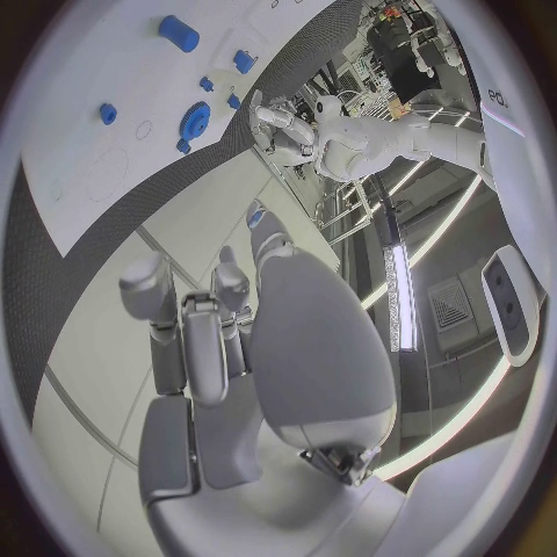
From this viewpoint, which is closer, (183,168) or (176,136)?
(176,136)

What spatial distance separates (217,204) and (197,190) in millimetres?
181

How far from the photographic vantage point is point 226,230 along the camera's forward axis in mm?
1220

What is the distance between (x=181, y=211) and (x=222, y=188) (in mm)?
360

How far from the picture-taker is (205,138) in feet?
0.962

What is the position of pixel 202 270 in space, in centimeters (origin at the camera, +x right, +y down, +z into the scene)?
(-53.2, -4.9, 110.8)

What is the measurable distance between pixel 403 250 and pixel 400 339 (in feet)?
1.027

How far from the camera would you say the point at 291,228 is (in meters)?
1.304

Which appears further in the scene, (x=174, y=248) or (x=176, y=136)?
(x=174, y=248)

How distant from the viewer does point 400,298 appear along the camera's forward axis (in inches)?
21.06

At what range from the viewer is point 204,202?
1.046 meters

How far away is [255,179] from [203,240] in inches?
25.77

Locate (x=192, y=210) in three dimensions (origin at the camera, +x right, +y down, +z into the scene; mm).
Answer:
(-577, -389, 986)

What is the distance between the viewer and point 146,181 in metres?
0.225

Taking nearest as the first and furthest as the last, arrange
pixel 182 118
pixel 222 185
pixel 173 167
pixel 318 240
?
pixel 182 118, pixel 173 167, pixel 222 185, pixel 318 240

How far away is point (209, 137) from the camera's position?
0.302 metres

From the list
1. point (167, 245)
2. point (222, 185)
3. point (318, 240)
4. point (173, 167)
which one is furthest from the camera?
point (318, 240)

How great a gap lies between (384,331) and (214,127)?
2684mm

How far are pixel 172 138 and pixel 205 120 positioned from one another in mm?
63

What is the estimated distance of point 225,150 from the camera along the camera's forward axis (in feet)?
1.552

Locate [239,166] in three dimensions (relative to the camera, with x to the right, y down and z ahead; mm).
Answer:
(-288, -765, 1186)

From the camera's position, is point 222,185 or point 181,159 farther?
point 222,185

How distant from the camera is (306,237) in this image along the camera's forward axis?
1355 mm
